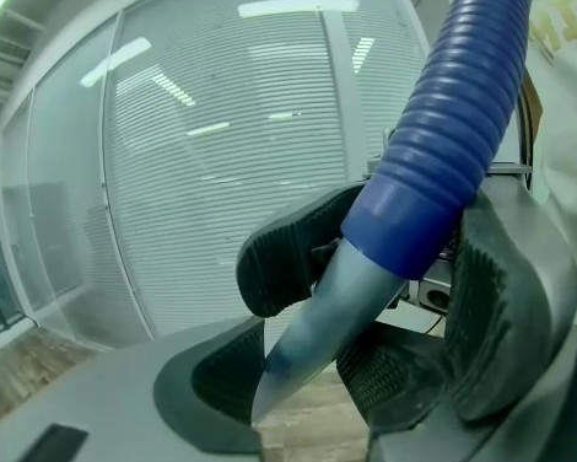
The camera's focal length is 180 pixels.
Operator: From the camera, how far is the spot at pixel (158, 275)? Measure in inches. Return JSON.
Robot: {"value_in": 33.2}
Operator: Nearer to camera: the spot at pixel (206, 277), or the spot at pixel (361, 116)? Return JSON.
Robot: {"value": "spot at pixel (361, 116)"}
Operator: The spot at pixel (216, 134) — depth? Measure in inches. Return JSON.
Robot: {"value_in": 27.2}
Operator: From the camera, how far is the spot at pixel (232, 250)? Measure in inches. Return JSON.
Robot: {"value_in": 31.3}
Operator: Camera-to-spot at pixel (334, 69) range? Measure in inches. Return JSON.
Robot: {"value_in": 23.9}
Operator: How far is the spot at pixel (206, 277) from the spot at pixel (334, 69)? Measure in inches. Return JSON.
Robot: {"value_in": 42.6}
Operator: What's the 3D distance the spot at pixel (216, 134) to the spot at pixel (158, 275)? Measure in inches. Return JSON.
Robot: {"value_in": 29.2}
